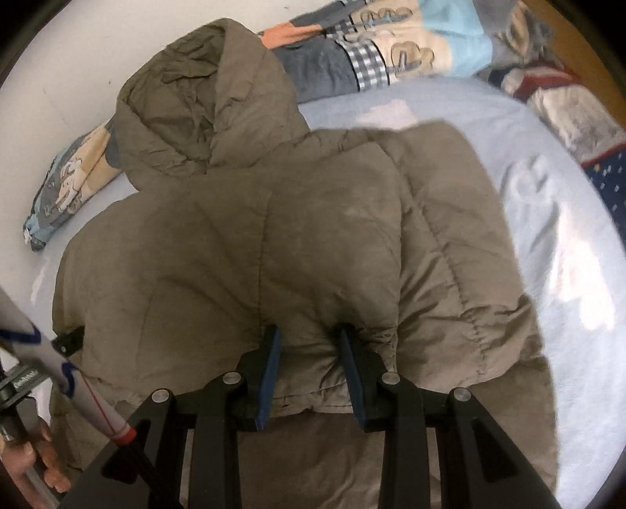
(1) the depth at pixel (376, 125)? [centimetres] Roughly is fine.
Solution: around 27 centimetres
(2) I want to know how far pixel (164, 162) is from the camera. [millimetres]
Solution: around 243 millimetres
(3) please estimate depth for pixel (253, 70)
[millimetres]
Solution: around 191 millimetres
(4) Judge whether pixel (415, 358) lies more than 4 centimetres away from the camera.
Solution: yes
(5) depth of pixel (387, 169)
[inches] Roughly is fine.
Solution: around 5 inches
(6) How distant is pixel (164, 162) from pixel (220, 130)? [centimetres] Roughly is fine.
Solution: around 9 centimetres
